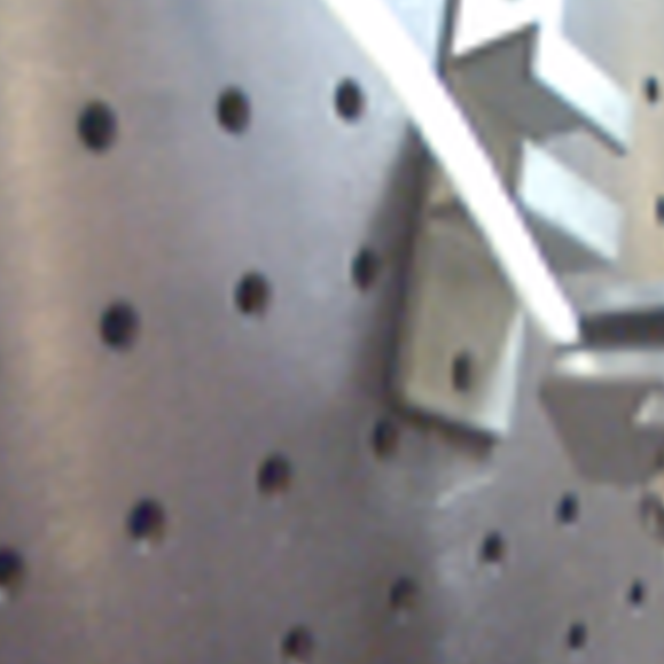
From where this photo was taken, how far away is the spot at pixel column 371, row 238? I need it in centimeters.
Around 15.4 cm.
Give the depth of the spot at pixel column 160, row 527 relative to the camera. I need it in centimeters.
That's 13.4 cm.
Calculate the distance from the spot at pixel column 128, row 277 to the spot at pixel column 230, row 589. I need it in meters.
Looks like 0.043 m.
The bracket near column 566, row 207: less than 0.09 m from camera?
No
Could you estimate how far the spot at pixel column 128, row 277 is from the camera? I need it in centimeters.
It's about 12.9 cm away.
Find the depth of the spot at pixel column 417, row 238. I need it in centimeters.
About 15.9 cm.
